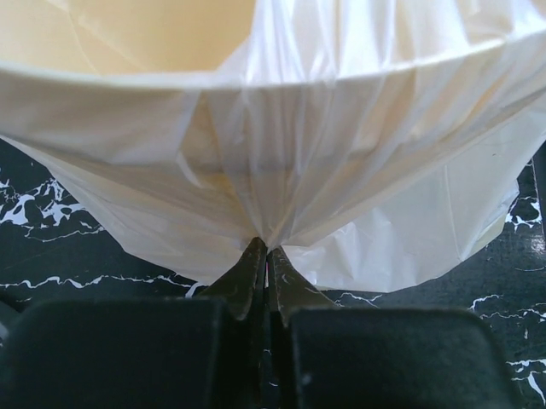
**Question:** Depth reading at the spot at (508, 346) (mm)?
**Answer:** It's roughly 266 mm from the lens.

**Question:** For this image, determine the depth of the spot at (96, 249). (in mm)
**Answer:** Approximately 282 mm.

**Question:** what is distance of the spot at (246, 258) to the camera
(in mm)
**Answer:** Roughly 119 mm from the viewpoint.

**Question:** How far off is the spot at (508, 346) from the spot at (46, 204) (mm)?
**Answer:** Straight line: 408 mm.

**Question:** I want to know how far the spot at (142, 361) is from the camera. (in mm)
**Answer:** 30 mm from the camera.

